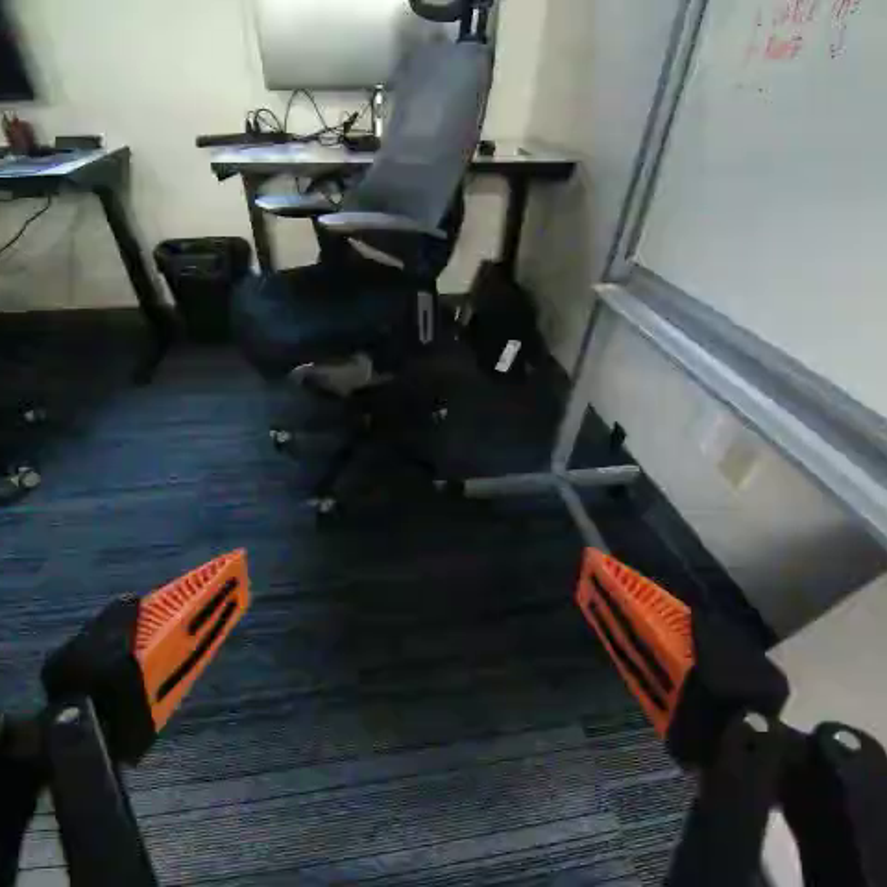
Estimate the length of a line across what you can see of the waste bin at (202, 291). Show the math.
Physical size: about 43.4 cm
Opposite edges: (202, 239), (202, 340)
Size in the image = 340 - 239 = 101 px
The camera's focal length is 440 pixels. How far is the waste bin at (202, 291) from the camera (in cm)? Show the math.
Depth = focal length * physical size / size in the image = 440 * 43.4 / 101 = 189.1 cm
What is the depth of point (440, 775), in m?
0.822
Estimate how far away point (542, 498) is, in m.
1.350
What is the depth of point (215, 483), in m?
1.389
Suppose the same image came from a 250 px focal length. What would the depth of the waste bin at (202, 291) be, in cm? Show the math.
Depth = focal length * physical size / size in the image = 250 * 43.4 / 101 = 107.4 cm
